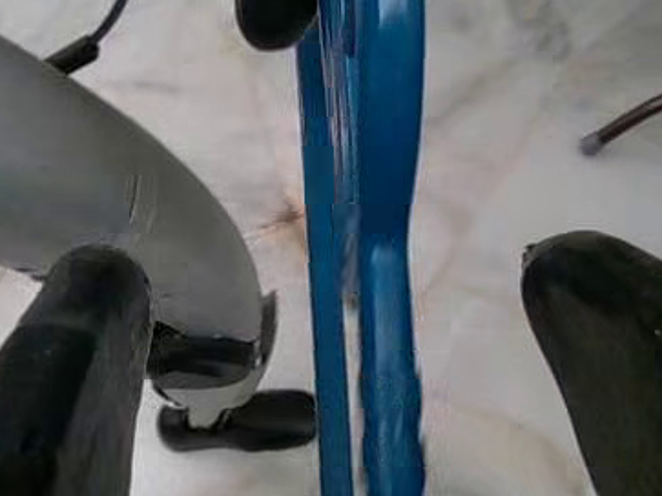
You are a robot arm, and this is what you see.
As far as I can tell, the blue bar at (369, 279) is 86 millimeters from the camera.
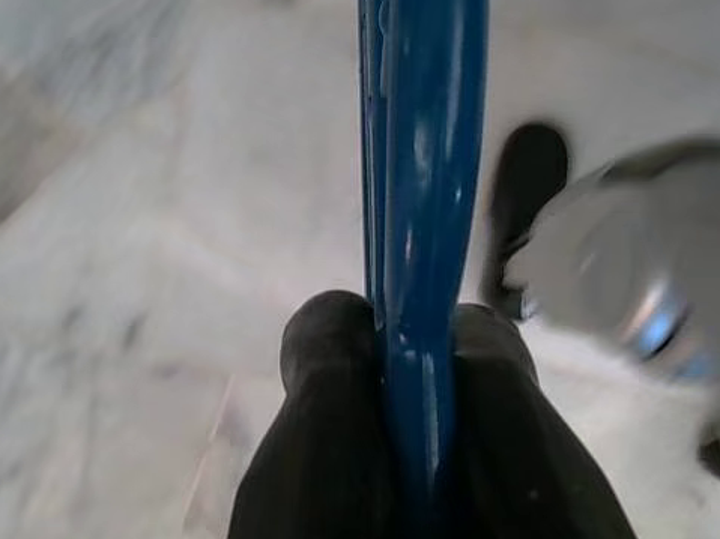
As far as I can tell, the point at (444, 272) is 63 millimeters from the camera.
